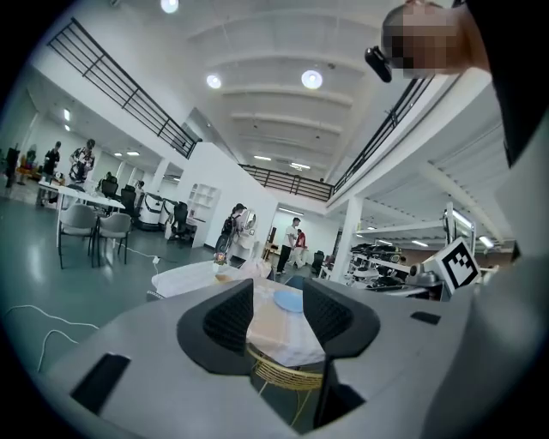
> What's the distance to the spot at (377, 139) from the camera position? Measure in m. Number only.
2.148
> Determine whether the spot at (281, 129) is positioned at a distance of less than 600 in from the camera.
yes
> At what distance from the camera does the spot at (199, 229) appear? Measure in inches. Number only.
132.9
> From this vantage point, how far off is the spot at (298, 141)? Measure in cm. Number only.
628.7
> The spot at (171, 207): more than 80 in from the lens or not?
yes
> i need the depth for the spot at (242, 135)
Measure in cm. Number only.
688.8
